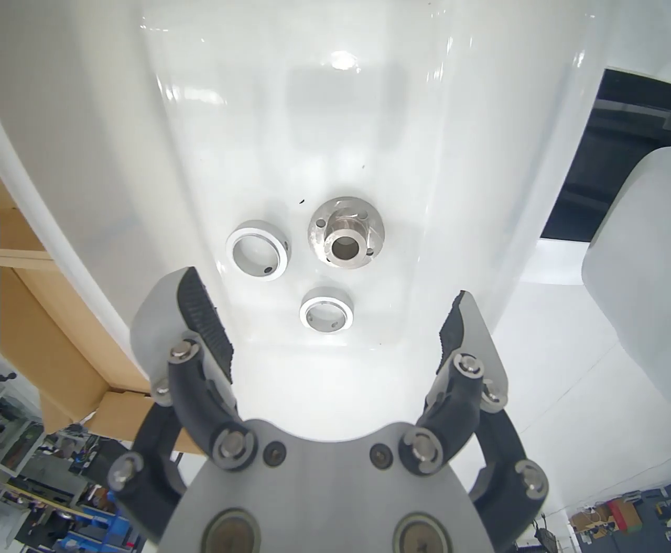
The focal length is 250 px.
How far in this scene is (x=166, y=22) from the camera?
125 mm

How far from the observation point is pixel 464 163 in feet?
0.51

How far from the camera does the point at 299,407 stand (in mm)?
350

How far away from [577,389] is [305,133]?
6.871 ft

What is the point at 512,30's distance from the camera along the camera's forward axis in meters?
0.11

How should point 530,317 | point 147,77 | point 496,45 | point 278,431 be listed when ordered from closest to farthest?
point 278,431 < point 496,45 < point 147,77 < point 530,317

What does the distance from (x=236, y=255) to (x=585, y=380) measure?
202.6 cm

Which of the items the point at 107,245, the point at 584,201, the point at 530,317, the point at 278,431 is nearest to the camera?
the point at 278,431

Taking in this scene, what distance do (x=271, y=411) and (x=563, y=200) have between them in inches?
26.88

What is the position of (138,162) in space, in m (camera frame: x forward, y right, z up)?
(0.173, -0.136, 0.085)

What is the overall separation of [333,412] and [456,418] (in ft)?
1.06

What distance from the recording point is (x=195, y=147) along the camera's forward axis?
16.4 centimetres

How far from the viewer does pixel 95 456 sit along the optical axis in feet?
8.02

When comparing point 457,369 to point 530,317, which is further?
point 530,317

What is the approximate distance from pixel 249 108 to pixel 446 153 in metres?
0.12

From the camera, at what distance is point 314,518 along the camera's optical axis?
0.05 meters

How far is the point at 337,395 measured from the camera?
32.3 centimetres

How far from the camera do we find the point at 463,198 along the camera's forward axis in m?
0.17

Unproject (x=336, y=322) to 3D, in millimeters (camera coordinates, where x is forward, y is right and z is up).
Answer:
(235, 9, -40)

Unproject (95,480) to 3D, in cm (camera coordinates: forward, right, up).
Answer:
(239.7, -248.0, -214.4)

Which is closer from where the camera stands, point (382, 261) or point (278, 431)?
point (278, 431)

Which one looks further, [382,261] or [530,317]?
[530,317]

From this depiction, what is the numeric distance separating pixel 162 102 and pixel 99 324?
0.28 metres
